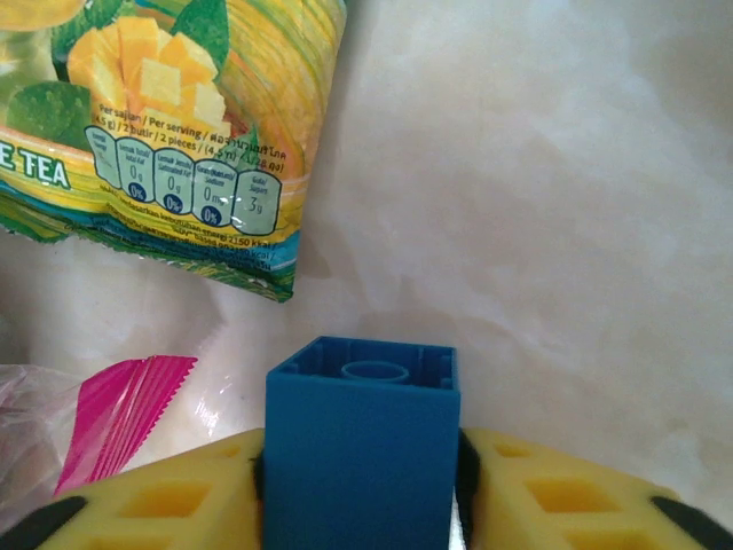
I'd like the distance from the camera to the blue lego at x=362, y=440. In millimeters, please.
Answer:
72 millimeters
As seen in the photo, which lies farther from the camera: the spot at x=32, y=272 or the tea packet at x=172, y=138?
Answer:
the spot at x=32, y=272
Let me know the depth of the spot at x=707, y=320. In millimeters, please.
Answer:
90 millimeters
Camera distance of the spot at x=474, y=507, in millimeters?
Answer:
78 millimeters
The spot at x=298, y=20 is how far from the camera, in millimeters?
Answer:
82 millimeters
